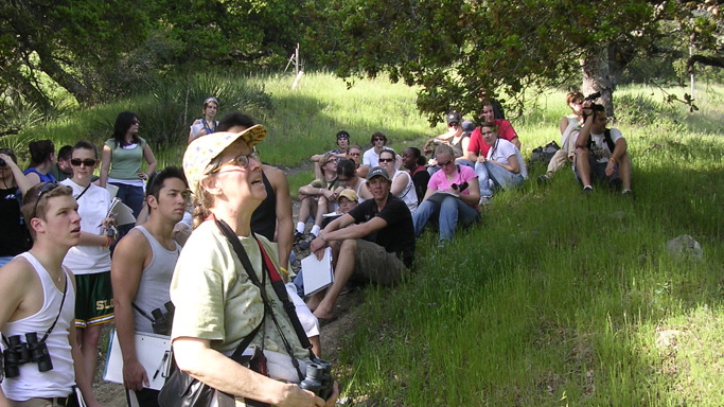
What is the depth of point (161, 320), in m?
3.938
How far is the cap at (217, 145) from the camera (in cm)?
255.0
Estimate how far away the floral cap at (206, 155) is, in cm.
255.0
